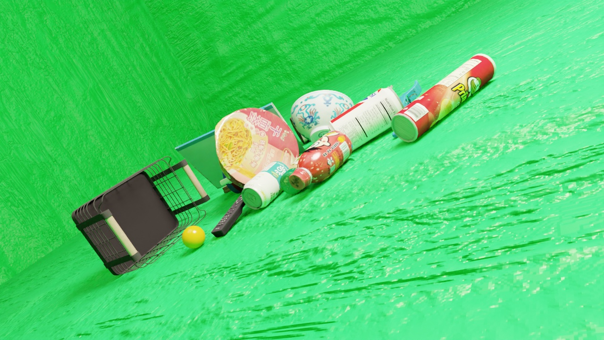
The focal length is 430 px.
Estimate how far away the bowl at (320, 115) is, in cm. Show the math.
Edge pixels: (295, 132), (346, 94)
Real size across the view: about 13.9 cm
Size in pixels = sqrt((346 - 295)^2 + (132 - 94)^2) = 64 px
Distance from the camera = focal length * real size / size in pixels = 430 * 13.9 / 64 = 93.4 cm
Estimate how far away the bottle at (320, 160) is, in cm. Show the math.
Edge pixels: (291, 186), (347, 135)
Real size across the view: about 12.7 cm
Size in pixels = sqrt((347 - 291)^2 + (186 - 135)^2) = 76 px
Distance from the camera = focal length * real size / size in pixels = 430 * 12.7 / 76 = 71.9 cm
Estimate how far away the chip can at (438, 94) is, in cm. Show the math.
Edge pixels: (395, 135), (492, 58)
Real size across the view: about 20.2 cm
Size in pixels = sqrt((492 - 395)^2 + (135 - 58)^2) = 124 px
Distance from the camera = focal length * real size / size in pixels = 430 * 20.2 / 124 = 70.0 cm
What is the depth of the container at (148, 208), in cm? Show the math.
Edge pixels: (92, 248), (198, 181)
Real size across the view: about 26.5 cm
Size in pixels = sqrt((198 - 92)^2 + (248 - 181)^2) = 125 px
Distance from the camera = focal length * real size / size in pixels = 430 * 26.5 / 125 = 91.2 cm
